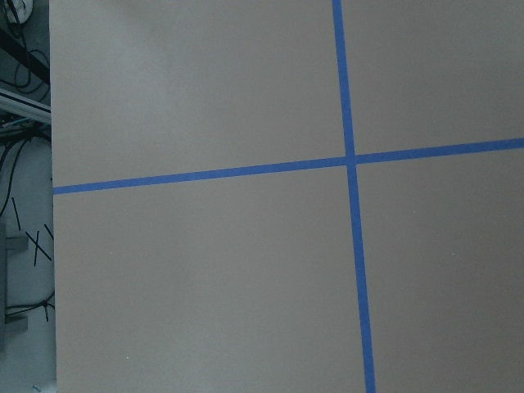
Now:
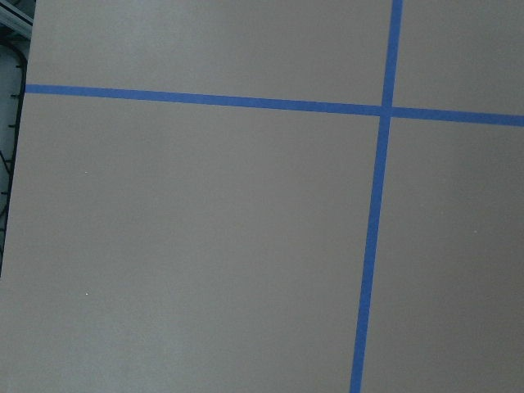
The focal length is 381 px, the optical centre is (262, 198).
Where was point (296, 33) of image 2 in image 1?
[263, 108]
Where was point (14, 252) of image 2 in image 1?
[62, 330]
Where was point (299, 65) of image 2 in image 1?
[270, 133]
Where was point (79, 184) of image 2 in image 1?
[106, 264]
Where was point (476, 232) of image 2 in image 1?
[451, 254]
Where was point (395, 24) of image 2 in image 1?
[345, 85]
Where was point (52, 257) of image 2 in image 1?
[93, 330]
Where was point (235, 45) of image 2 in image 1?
[215, 126]
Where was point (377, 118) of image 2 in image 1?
[345, 167]
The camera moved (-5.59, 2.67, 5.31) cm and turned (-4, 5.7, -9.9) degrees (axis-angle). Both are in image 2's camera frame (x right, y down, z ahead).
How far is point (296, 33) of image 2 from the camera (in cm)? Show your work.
In image 1: (263, 108)
Lens distortion: small
Corrected for the turn = (263, 108) rotated by (4, -5.7, 9.9) degrees = (243, 77)
Disparity in x = 243 - 296 = -53 px
Pixels from centre = 243 - 262 = -19 px
Depth = (focal length × move right - pixels from centre × move ahead) / disparity = (381 × (-5.59) - (-19) × 5.31) / (-53) = (-2129.79 - (-100.89)) / (-53) = -2028.9 / (-53) = 38.3 cm
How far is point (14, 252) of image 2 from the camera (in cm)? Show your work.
In image 1: (62, 330)
Lens distortion: small
Corrected for the turn = (62, 330) rotated by (4, -5.7, 9.9) degrees = (-3, 267)
Disparity in x = -3 - 14 = -17 px
Pixels from centre = -3 - 262 = -265 px
Depth = (focal length × move right - pixels from centre × move ahead) / disparity = (381 × (-5.59) - (-265) × 5.31) / (-17) = (-2129.79 - (-1407.15)) / (-17) = -722.64 / (-17) = 42.5 cm
